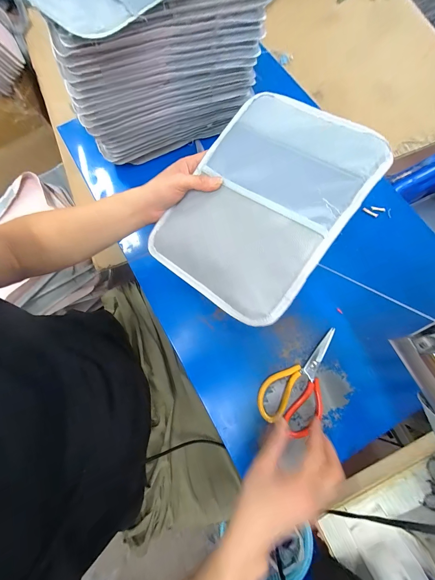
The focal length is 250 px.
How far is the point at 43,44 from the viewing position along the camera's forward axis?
0.662 meters

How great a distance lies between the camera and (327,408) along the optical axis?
434 millimetres

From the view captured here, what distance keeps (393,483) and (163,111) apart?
703mm

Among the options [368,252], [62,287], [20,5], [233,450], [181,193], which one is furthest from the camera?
[20,5]

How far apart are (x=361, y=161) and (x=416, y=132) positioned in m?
0.487

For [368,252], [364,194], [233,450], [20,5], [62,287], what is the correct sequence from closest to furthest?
[364,194] → [233,450] → [368,252] → [62,287] → [20,5]

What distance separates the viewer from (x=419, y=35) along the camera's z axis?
1.932 feet

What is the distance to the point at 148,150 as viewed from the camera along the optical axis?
1.752ft

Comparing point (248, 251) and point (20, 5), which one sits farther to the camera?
point (20, 5)

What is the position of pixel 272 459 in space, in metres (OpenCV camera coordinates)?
(0.071, 0.217, 0.320)

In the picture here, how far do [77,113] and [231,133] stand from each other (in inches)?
10.57

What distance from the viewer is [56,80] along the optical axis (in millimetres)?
739

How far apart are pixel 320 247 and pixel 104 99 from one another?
1.378 ft

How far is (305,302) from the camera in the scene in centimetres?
47.2

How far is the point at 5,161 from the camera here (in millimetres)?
822

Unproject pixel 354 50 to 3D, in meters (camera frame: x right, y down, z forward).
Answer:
(0.364, -0.635, 0.663)

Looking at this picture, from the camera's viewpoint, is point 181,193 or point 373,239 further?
point 373,239

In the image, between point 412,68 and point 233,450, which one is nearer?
point 233,450

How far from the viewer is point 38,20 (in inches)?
28.70

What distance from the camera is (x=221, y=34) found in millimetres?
384

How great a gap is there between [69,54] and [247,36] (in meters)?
0.269

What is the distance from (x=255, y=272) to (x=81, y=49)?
39.2 cm

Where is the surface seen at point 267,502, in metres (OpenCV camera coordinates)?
(0.060, 0.253, 0.297)
